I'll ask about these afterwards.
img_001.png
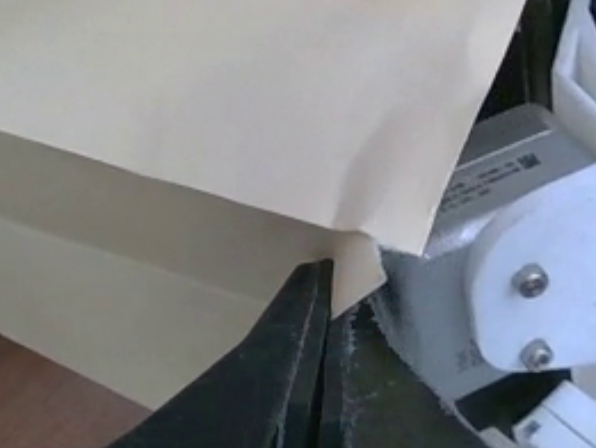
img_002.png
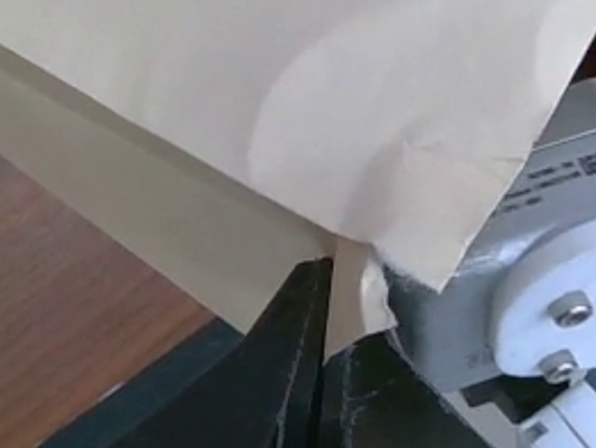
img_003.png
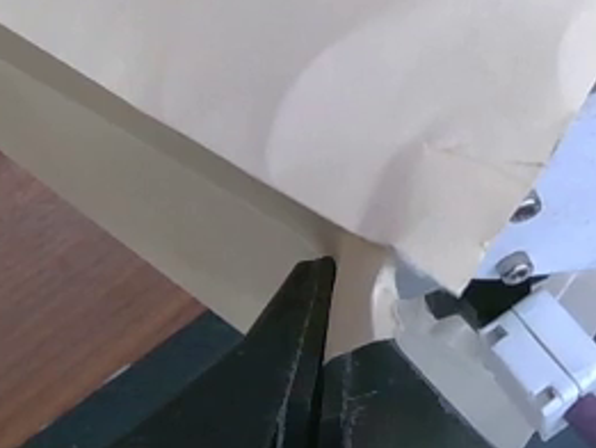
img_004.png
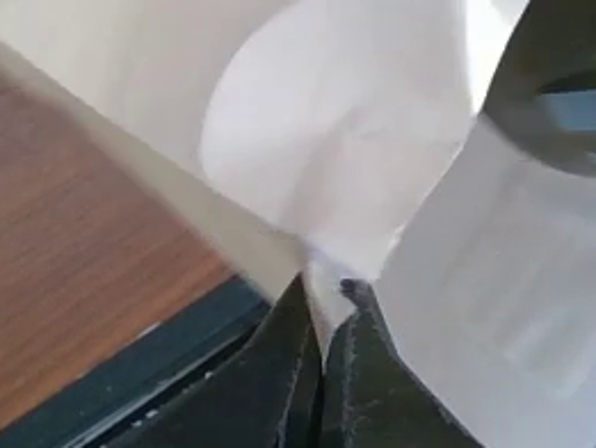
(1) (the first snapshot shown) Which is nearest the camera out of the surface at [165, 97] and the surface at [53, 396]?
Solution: surface at [165, 97]
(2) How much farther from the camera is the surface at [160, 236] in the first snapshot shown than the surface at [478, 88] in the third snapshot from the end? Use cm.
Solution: 3.2
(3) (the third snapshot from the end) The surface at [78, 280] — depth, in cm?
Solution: 38.2
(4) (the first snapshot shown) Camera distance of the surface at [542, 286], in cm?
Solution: 14.2
